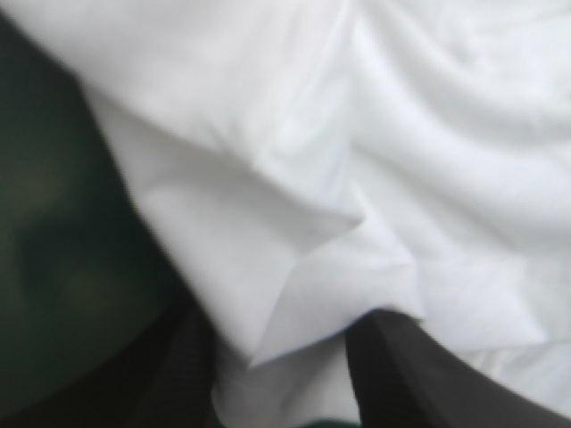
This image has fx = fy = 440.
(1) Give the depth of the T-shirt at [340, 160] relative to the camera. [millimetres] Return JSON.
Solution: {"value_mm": 111}
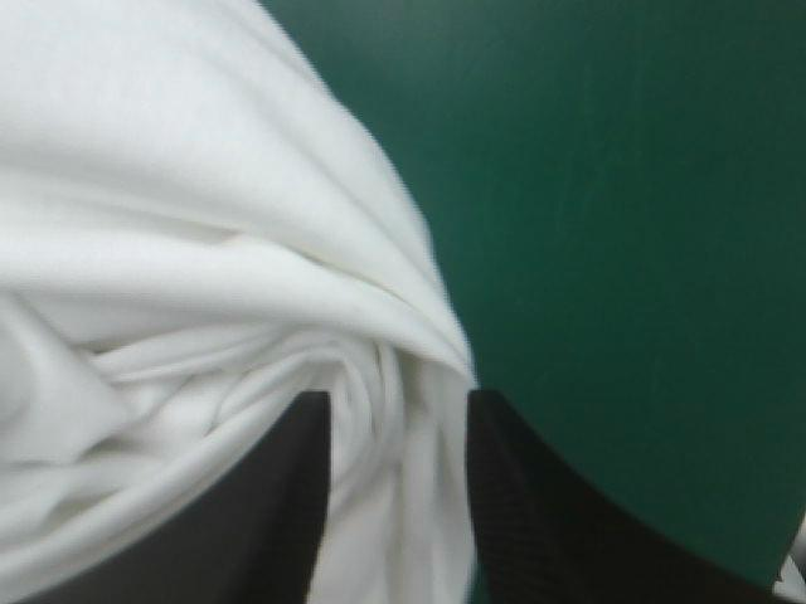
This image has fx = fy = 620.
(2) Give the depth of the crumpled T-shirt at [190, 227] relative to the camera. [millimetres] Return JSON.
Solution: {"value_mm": 124}
